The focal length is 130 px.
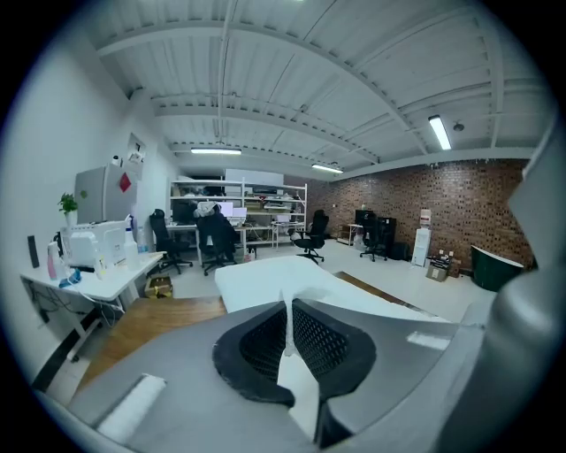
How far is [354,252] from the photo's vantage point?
3437 millimetres

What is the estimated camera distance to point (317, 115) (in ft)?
6.389

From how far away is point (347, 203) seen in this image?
4611 millimetres

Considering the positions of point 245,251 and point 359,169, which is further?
point 359,169

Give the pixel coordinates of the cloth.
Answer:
(289, 330)

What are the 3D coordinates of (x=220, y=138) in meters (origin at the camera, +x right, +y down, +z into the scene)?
(-1.416, -1.996, 2.424)

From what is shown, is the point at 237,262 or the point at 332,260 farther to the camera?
the point at 332,260

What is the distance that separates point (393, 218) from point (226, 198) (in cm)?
441.5

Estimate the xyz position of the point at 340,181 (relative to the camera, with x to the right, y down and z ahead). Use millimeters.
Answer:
(2146, -1843, 4781)

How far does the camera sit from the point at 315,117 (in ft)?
6.596

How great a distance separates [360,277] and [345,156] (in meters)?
3.427

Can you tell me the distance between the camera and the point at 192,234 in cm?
301.8

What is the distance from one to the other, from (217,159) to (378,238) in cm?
477.5

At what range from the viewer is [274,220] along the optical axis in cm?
395.8

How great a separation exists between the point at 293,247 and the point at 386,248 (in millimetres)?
2624

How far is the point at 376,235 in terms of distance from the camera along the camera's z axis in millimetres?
2646

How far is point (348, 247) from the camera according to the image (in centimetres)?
401.4

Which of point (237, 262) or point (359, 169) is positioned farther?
point (359, 169)
